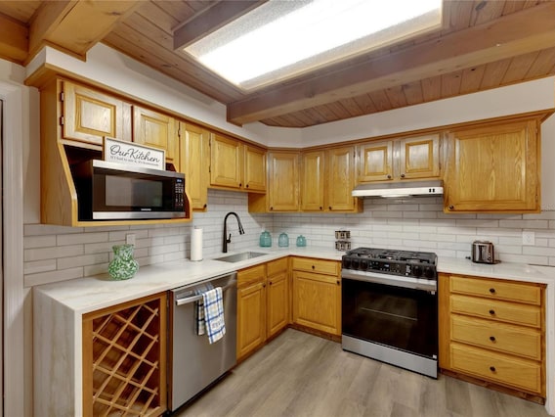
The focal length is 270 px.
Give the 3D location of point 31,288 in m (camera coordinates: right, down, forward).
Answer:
(-1.51, 0.49, 1.58)

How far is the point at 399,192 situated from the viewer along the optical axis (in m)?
2.65

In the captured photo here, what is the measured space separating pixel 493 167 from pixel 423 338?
62.4 inches

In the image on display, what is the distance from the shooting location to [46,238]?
5.40 ft

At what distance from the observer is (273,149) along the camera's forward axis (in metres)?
3.40

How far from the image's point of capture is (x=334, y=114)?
3017mm

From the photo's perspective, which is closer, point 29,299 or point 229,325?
point 29,299

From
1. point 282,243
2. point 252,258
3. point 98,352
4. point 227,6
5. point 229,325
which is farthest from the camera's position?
point 282,243

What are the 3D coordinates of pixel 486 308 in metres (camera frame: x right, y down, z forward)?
(1.63, 0.79, 2.20)

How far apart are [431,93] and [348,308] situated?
7.12 feet

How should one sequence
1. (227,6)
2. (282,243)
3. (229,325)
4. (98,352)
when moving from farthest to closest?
(282,243), (229,325), (98,352), (227,6)

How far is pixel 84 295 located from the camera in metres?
1.47

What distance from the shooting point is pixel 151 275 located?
1933 millimetres

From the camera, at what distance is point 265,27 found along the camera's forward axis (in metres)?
1.49

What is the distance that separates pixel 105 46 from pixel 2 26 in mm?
493

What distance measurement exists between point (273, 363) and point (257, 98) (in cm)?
245

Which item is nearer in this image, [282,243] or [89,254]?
[89,254]

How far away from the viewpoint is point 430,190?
2495 millimetres

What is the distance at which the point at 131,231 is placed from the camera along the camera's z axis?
2121mm

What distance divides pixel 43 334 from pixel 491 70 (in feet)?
11.6

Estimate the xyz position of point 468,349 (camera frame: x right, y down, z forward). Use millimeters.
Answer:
(1535, 1140, 2251)

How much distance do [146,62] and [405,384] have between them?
319 cm

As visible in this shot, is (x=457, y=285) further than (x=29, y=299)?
Yes
